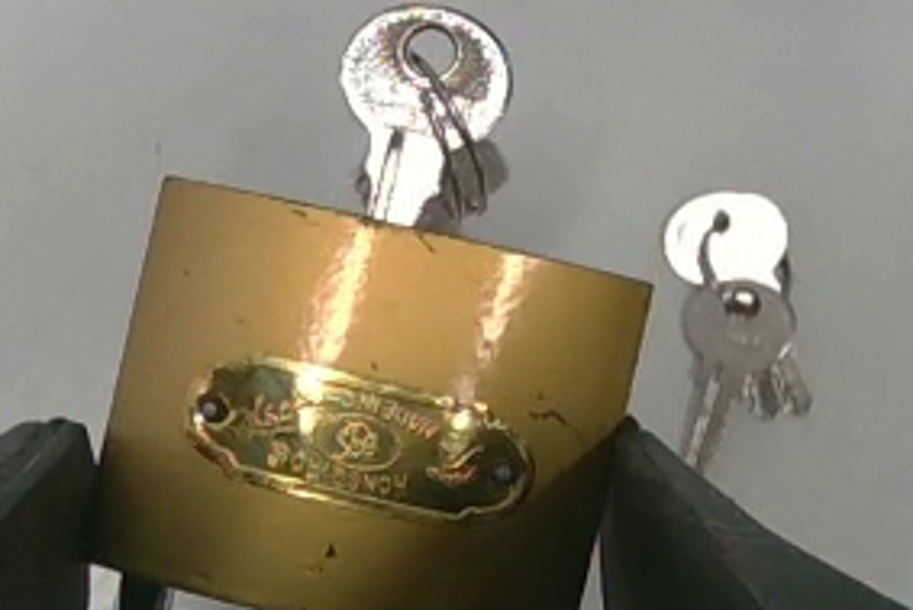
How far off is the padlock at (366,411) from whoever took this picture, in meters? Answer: 0.137 m
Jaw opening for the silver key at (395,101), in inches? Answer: 0.7 in
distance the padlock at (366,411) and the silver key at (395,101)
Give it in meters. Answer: 0.037 m
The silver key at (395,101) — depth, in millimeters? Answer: 148 mm
